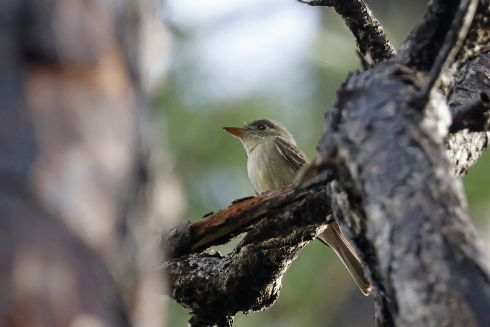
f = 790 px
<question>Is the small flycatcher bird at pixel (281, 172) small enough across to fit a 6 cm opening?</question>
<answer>Yes</answer>
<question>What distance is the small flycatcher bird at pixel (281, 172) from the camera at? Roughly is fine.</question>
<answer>19 in</answer>
